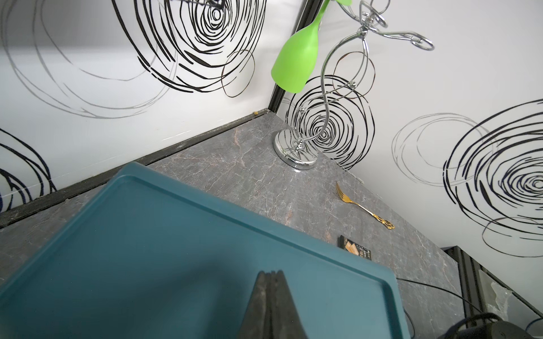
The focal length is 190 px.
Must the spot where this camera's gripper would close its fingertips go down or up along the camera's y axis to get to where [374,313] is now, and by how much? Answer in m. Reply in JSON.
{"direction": "down", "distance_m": 0.033}

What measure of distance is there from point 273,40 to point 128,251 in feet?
1.922

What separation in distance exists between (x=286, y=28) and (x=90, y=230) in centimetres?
62.8

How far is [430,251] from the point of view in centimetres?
52.6

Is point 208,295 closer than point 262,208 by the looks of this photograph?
Yes

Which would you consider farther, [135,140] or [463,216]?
[463,216]

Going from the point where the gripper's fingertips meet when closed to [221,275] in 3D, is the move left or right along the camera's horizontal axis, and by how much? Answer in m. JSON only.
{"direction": "left", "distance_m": 0.027}

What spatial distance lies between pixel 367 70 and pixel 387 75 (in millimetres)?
53

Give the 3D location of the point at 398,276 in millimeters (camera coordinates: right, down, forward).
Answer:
(294, 226, 433)

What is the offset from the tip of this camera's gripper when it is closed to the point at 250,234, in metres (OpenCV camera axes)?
(-0.013, -0.012, 0.029)

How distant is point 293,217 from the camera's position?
433 millimetres

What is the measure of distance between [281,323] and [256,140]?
0.510m

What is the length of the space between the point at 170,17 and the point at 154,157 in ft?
0.820

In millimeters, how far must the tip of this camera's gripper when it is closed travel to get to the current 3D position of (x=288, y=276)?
25

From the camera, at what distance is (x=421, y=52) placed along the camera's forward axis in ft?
1.492

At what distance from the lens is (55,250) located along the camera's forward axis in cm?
9.7

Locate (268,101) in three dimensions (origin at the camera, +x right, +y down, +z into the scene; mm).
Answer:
(-5, -246, 710)

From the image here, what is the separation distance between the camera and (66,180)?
1.053ft

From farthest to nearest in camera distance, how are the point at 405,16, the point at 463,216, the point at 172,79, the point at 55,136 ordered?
the point at 463,216, the point at 405,16, the point at 172,79, the point at 55,136

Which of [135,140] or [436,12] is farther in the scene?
[436,12]

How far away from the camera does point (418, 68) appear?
0.468 metres

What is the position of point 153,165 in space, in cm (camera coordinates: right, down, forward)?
(-23.6, -1.2, 38.7)

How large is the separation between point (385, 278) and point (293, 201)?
332mm

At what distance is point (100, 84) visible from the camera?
0.938ft

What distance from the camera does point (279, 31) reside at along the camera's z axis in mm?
534

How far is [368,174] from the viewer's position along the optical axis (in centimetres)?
64.4

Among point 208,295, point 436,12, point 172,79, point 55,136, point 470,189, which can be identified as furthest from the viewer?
point 470,189
